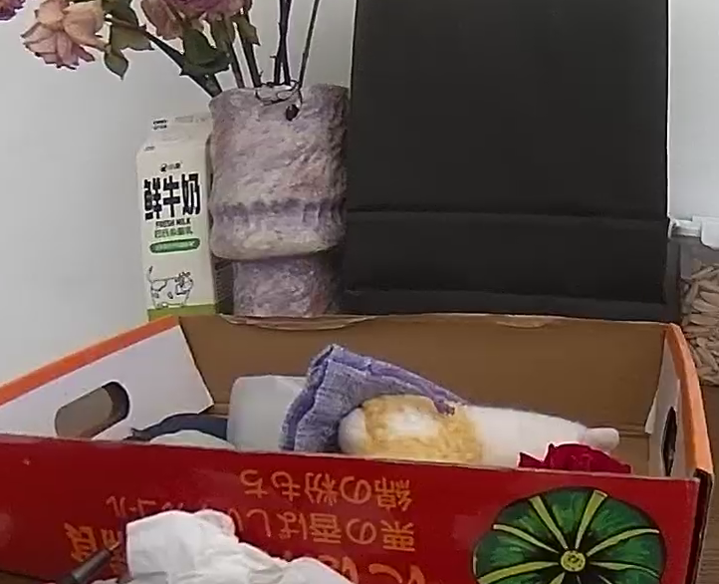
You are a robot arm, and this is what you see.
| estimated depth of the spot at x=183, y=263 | 69.7 centimetres |
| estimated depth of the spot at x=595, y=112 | 51.9 centimetres |
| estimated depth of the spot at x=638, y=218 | 51.2 centimetres |
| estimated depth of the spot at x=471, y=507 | 21.1 centimetres |
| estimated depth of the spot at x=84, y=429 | 39.5 centimetres |
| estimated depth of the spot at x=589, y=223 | 53.1 centimetres |
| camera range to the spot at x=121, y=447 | 25.3 centimetres |
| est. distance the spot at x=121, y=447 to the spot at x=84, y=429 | 16.0 centimetres |
